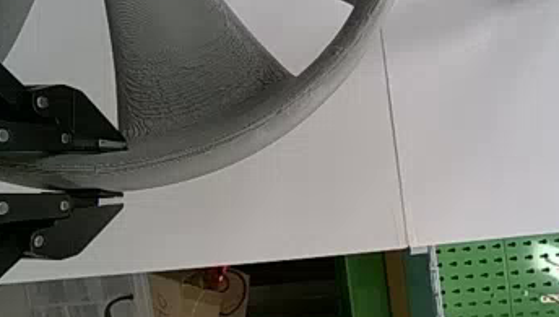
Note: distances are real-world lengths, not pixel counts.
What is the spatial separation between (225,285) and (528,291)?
3.474ft

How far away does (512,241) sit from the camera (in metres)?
1.20

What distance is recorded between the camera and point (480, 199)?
1.332ft

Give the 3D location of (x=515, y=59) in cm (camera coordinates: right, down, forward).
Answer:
(26.1, -11.0, 40.1)

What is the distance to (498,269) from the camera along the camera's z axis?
121.9cm

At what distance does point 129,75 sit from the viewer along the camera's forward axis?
0.495 ft

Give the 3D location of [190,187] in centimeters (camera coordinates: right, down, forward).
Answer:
(-11.2, 3.7, 43.8)

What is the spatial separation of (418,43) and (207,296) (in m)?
0.66

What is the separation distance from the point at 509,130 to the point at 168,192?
1.339 feet

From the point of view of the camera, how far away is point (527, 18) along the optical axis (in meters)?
0.40

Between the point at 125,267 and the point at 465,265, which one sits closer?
the point at 125,267

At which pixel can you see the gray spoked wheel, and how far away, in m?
(179, 72), 0.154 m

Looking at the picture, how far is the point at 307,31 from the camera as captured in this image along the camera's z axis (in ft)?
1.38

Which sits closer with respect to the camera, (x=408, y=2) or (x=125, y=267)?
(x=408, y=2)

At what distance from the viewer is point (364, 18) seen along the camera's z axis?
0.15m

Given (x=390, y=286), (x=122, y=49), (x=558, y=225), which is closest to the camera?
(x=122, y=49)

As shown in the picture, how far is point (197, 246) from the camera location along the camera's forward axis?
438 mm

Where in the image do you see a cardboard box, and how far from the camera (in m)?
(184, 316), 0.781 m

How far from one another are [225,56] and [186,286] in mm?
731
